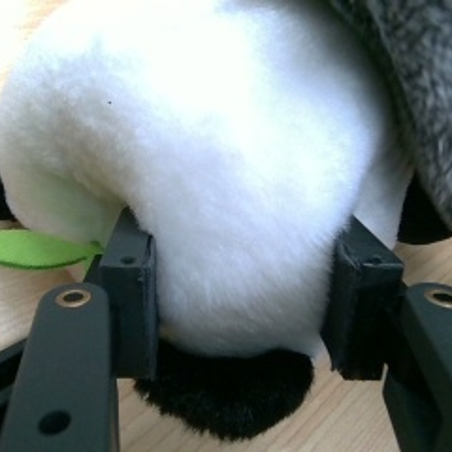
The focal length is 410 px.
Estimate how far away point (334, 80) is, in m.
0.099
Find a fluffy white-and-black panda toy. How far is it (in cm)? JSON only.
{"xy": [206, 161], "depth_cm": 8.0}
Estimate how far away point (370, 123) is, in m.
0.100
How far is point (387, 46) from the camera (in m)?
0.096
